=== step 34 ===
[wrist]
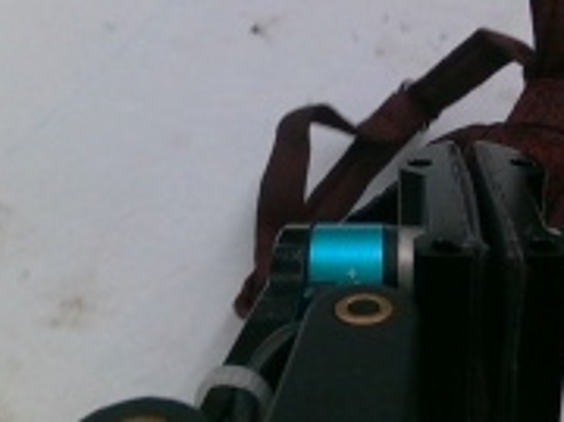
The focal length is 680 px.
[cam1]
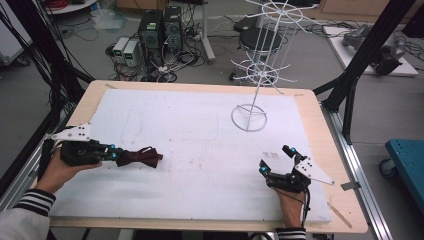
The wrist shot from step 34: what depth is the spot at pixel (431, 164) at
Roughly 4.0 inches

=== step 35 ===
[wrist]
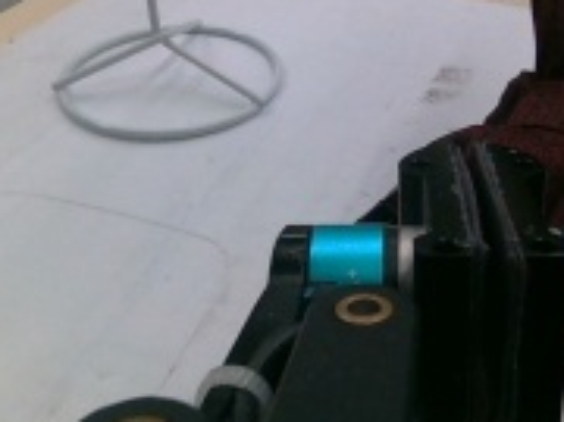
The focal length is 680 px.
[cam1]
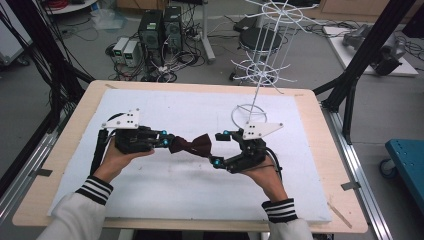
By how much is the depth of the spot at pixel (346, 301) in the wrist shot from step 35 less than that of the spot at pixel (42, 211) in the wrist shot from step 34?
6.3 inches

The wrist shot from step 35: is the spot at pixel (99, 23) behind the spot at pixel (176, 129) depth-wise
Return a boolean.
True

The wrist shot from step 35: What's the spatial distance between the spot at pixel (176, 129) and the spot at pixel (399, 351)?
Roughly 13.8 inches

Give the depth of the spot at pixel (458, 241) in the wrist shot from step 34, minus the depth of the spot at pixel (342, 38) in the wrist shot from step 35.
-15.8 inches

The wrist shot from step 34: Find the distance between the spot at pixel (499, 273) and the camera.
Roughly 3.1 inches

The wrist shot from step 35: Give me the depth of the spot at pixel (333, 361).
Roughly 2.5 inches

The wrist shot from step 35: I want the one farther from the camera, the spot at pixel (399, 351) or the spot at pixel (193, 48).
The spot at pixel (193, 48)

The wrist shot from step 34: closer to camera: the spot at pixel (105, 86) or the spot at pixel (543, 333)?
The spot at pixel (543, 333)

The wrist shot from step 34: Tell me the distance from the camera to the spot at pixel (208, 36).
Roughly 10.8 inches

